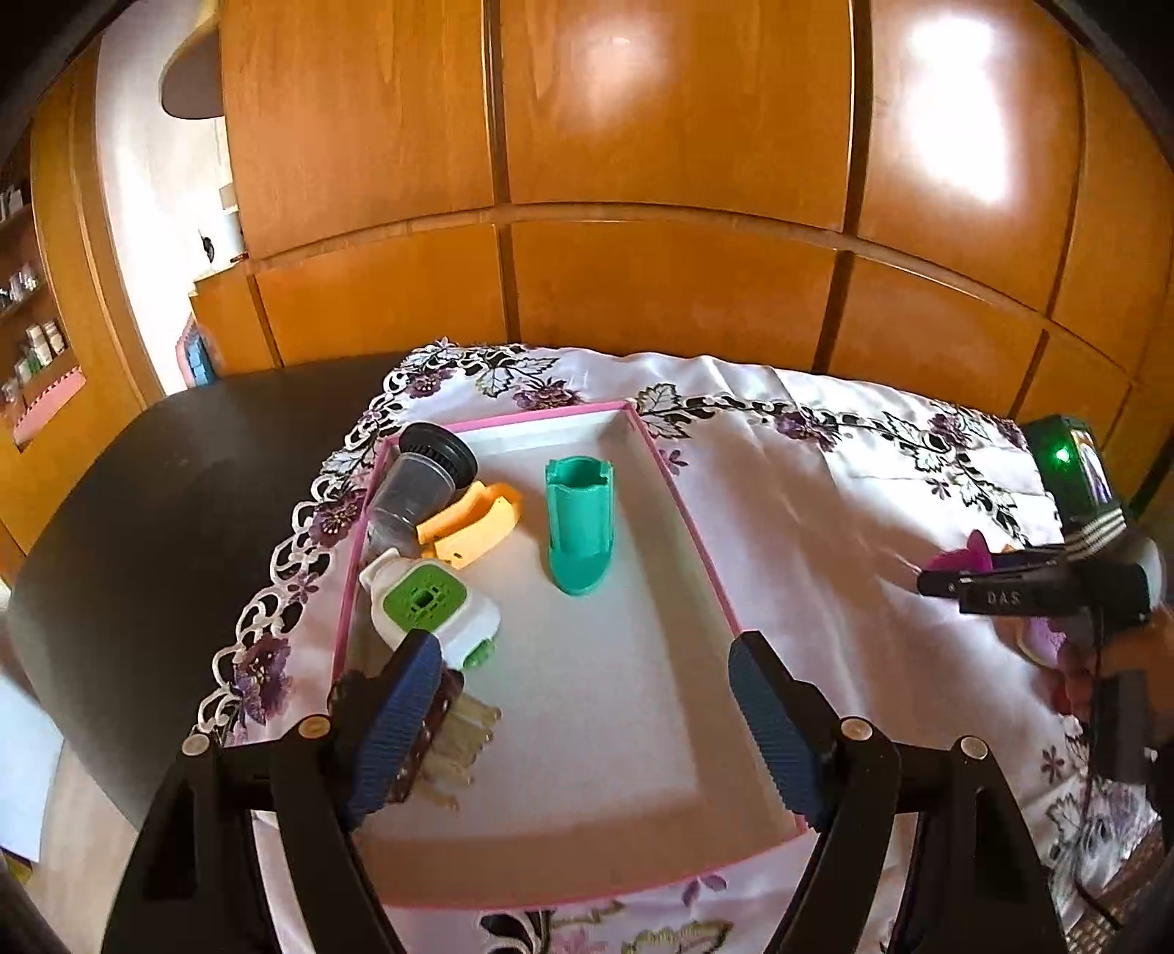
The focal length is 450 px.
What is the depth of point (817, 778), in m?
0.061
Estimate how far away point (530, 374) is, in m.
0.424
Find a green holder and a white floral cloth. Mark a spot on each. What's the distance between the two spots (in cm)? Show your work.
Green holder: pixel (580, 492), depth ≈ 22.4 cm
White floral cloth: pixel (817, 488), depth ≈ 31.1 cm
Offset across the image ≈ 17.9 cm
Depth offset = 31.1 − 22.4 = 8.7 cm
Distance = √(offset across the image² + depth offset²) = √(17.9² + 8.7²) = 19.9 cm
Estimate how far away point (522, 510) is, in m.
0.291
